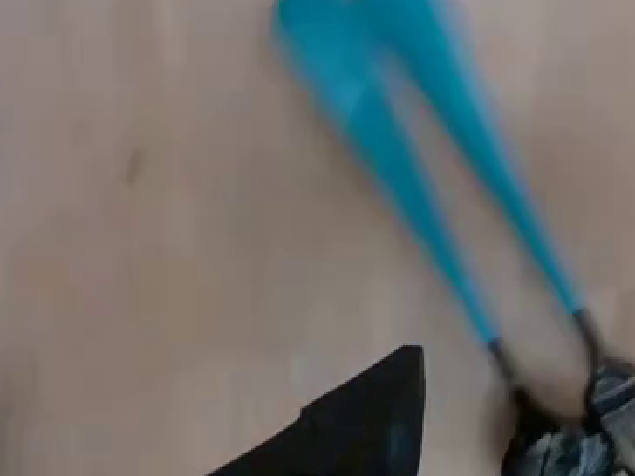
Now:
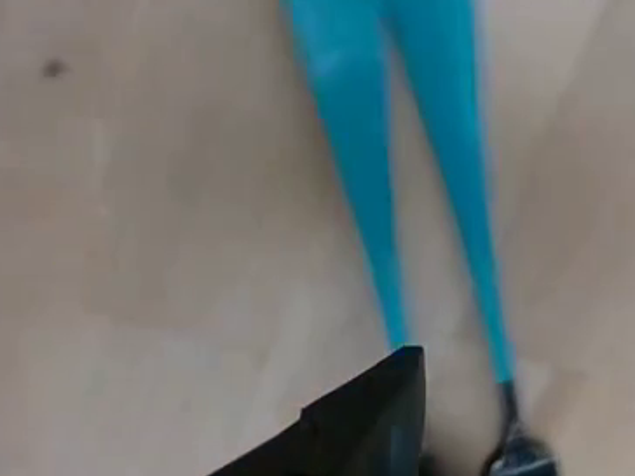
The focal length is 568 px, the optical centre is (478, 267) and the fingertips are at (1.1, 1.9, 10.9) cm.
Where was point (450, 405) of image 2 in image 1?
[538, 348]
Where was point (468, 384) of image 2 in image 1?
[547, 326]
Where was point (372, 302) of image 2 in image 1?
[437, 273]
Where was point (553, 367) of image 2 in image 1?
[618, 291]
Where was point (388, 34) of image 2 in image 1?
[384, 50]
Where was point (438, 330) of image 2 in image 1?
[504, 282]
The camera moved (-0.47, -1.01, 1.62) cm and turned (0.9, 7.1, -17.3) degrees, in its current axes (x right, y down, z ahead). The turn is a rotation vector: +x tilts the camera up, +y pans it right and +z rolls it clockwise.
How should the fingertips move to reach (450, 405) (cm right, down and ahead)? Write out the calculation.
Match in image 1: (538, 348)
Lens distortion: small
Corrected for the turn = (538, 348) rotated by (-0.9, -7.1, 17.3) degrees = (440, 360)
Disparity in y = 360 − 405 = -45 px
Pixels from centre = 360 − 267 = 93 px
Depth = (focal length × move down − pixels from centre × move ahead) ÷ disparity = (568 × (-1.01) − 93 × 1.62) ÷ (-45) = (-573.68 − 150.66) ÷ (-45) = -724.34 ÷ (-45) = 16.1 cm
Right of the camera = (x − centre x) × depth ÷ focal length = (450 − 478) × 16.1 ÷ 568 = -0.8 cm
Down from the camera = (y − centre y) × depth ÷ focal length = (405 − 267) × 16.1 ÷ 568 = 3.9 cm
From the fingertips = (right, down, depth) − fingertips = (-0.8, 3.9, 16.1) − (1.1, 1.9, 10.9) = (-1.9, 2.0, 5.2) cm
Would closing now pinch that exact spot? no
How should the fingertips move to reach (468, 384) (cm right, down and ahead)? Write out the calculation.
Match in image 1: (547, 326)
Lens distortion: small
Corrected for the turn = (547, 326) rotated by (-0.9, -7.1, 17.3) degrees = (456, 342)
Disparity in y = 342 − 384 = -42 px
Pixels from centre = 342 − 267 = 75 px
Depth = (focal length × move down − pixels from centre × move ahead) ÷ disparity = (568 × (-1.01) − 75 × 1.62) ÷ (-42) = (-573.68 − 121.5) ÷ (-42) = -695.18 ÷ (-42) = 16.6 cm
Right of the camera = (x − centre x) × depth ÷ focal length = (468 − 478) × 16.6 ÷ 568 = -0.3 cm
Down from the camera = (y − centre y) × depth ÷ focal length = (384 − 267) × 16.6 ÷ 568 = 3.4 cm
From the fingertips = (right, down, depth) − fingertips = (-0.3, 3.4, 16.6) − (1.1, 1.9, 10.9) = (-1.4, 1.5, 5.7) cm
Would closing now pinch that exact spot? no
